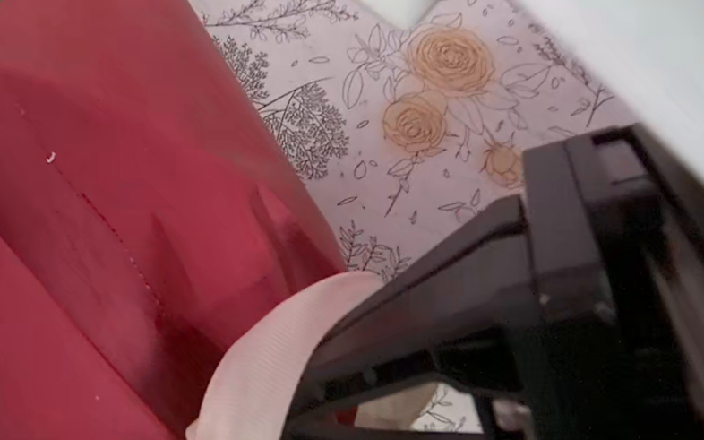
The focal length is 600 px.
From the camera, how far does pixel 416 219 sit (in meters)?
0.245

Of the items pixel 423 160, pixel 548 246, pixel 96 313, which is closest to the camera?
pixel 548 246

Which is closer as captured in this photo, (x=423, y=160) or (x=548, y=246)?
(x=548, y=246)

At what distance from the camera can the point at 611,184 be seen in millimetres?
116

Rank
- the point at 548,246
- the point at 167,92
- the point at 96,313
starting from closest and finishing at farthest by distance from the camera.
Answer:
the point at 548,246
the point at 96,313
the point at 167,92

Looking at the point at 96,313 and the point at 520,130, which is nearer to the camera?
the point at 96,313

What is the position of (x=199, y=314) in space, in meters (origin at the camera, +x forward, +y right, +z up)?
(0.161, -0.043, -0.025)

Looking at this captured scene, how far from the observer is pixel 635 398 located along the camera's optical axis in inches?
3.65

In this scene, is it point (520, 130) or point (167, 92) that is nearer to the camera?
point (167, 92)

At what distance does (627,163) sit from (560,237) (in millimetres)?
31

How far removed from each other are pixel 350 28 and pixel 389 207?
0.091 meters

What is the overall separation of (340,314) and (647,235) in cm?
6.0

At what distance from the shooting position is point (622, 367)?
0.296 ft

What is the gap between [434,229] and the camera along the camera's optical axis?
0.801 feet

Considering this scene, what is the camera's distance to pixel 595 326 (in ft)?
0.292

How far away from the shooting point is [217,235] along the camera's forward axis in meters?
0.162

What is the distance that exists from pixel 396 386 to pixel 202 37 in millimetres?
167

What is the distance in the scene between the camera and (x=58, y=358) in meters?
0.135

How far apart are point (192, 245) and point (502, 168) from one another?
147 millimetres

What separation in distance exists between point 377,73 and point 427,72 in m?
0.023

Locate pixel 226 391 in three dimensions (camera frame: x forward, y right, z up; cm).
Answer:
(13.1, -2.9, -3.6)

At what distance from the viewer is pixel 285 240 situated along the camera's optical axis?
0.173 m

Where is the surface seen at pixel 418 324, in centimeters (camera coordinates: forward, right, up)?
(10.4, 1.0, -1.7)
